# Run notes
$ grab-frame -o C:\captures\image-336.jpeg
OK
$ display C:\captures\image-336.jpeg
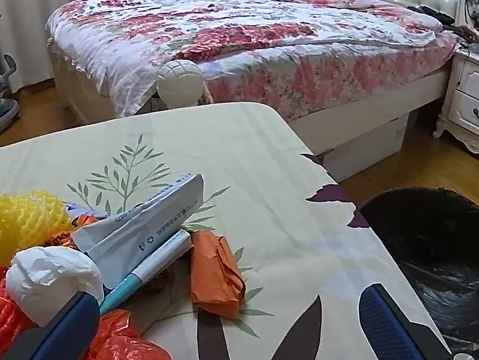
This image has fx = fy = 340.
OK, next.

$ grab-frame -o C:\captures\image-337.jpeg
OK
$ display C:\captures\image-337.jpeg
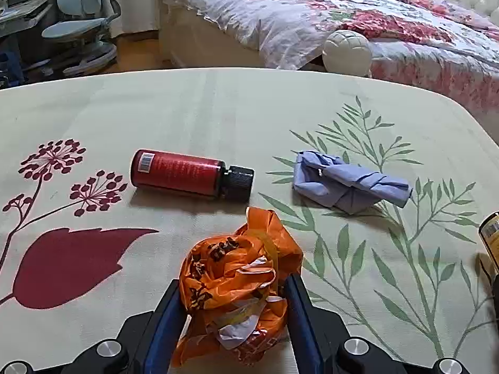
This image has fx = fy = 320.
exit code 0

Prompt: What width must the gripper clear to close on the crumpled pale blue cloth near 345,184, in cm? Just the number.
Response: 2.9

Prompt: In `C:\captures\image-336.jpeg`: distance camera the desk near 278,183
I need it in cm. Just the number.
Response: 31.5

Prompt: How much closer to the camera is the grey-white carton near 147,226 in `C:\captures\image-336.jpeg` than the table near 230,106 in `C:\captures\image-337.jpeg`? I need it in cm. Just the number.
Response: 7.1

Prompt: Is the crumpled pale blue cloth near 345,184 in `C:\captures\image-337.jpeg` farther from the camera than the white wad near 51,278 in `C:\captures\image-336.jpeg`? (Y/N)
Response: Y

